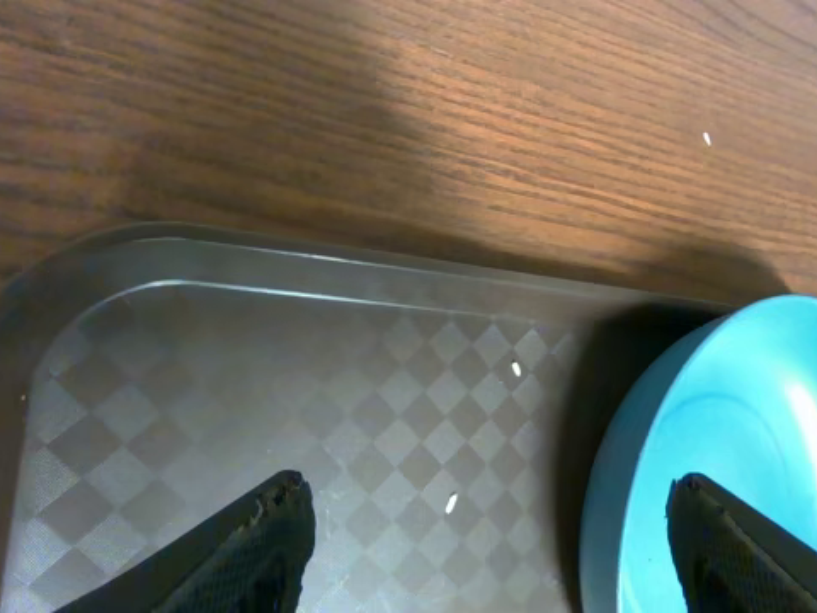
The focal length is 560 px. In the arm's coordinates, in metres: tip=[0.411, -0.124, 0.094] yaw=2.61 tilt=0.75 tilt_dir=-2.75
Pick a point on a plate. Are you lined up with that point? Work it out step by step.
Plate: pixel (766, 407)
Where the gripper would land if it went straight down: (334, 440)
Offset right in the picture ~ 0.214 m
Offset up in the picture ~ 0.007 m
Picture right, in the arm's axes = (cos(yaw), sin(yaw)) = (cos(2.61), sin(2.61)) = (-0.862, 0.507)
Picture up, in the arm's axes = (-sin(yaw), cos(yaw)) = (-0.507, -0.862)
Move = offset right * picture right + offset up * picture up = 0.214 * (-0.862, 0.507) + 0.007 * (-0.507, -0.862) = (-0.188, 0.102) m
Goal = tip + move = (0.411, -0.124) + (-0.188, 0.102) = (0.223, -0.022) m
Length of the move = sqrt((-0.188)**2 + 0.102**2) = 0.214 m
Lined up (within 0.02 m)? 0.214 >= 0.02, so no
